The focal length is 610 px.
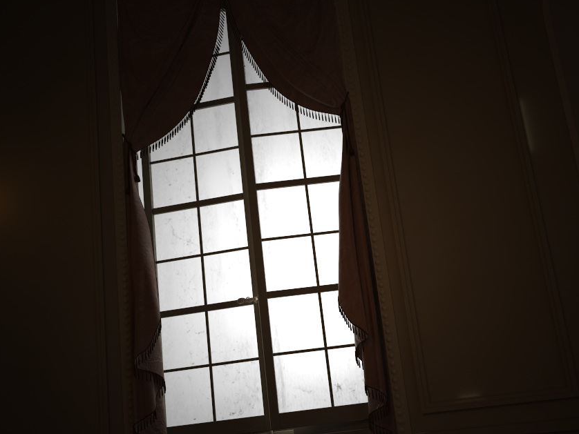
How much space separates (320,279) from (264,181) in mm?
644

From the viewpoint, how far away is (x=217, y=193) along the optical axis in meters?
3.64

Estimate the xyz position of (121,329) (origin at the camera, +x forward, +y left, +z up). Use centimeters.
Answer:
(322, 88, -59)

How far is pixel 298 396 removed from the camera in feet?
10.2

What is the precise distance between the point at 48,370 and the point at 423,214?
80.8 inches

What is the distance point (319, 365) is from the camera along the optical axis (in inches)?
124

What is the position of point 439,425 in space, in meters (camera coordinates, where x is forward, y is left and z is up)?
(2.72, -0.69, -0.96)

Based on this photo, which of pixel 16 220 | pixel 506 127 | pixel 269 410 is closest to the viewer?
pixel 506 127

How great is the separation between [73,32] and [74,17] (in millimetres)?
96

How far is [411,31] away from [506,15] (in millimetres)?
491

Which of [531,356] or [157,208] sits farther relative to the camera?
[157,208]

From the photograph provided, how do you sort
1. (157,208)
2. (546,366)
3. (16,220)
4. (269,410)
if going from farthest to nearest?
1. (157,208)
2. (16,220)
3. (269,410)
4. (546,366)

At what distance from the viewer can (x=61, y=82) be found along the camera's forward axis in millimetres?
3660

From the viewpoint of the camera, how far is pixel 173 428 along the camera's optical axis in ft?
10.7

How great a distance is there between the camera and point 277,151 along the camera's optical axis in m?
3.54

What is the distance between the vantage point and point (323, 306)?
3.25 meters

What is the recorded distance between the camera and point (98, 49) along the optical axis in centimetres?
374

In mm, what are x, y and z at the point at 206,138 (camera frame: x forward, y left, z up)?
(3752, 496, 469)

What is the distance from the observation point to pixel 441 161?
9.87 ft

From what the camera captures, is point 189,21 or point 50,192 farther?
point 189,21

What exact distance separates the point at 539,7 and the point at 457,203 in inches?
38.2

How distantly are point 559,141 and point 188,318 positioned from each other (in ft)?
6.99

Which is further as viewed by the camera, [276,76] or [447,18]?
[276,76]
